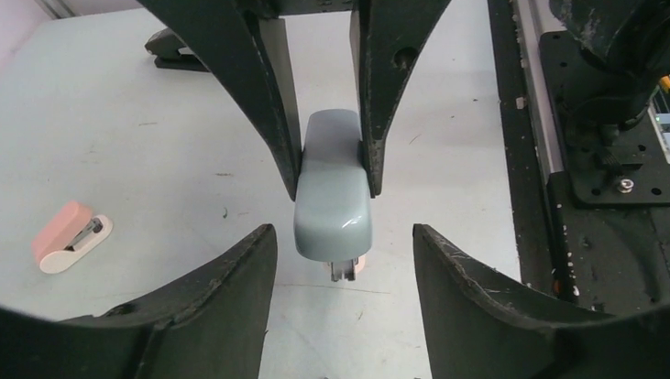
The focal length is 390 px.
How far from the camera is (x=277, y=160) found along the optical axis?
0.152 metres

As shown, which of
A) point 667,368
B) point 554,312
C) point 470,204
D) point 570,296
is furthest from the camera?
point 470,204

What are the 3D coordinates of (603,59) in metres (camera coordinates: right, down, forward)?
(0.180, -0.088, 0.255)

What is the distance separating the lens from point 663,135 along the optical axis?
311mm

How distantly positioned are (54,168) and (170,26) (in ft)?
1.513

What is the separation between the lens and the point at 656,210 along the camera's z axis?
0.277 meters

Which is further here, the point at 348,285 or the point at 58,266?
the point at 58,266

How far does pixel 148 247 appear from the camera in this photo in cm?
36.9

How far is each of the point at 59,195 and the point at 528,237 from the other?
469 millimetres

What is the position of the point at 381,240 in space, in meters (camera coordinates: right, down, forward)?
(0.038, 0.041, 0.320)

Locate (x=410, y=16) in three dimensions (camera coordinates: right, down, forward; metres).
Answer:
(0.019, -0.043, 0.097)

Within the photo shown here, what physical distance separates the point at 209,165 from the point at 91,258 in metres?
0.139

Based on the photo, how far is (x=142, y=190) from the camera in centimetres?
40.9

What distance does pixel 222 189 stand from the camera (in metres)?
0.386

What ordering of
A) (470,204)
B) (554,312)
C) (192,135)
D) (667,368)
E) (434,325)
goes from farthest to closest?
(192,135) > (470,204) > (434,325) > (554,312) > (667,368)

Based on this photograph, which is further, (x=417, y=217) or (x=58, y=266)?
(x=58, y=266)

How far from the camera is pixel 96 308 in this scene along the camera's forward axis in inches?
13.65

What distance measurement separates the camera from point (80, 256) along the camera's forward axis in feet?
1.244

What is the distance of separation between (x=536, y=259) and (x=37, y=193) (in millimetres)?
507

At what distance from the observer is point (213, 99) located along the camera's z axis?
462 mm

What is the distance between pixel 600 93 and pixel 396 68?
10.02 inches

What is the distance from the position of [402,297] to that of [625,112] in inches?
8.81

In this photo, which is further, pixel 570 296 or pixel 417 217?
pixel 417 217
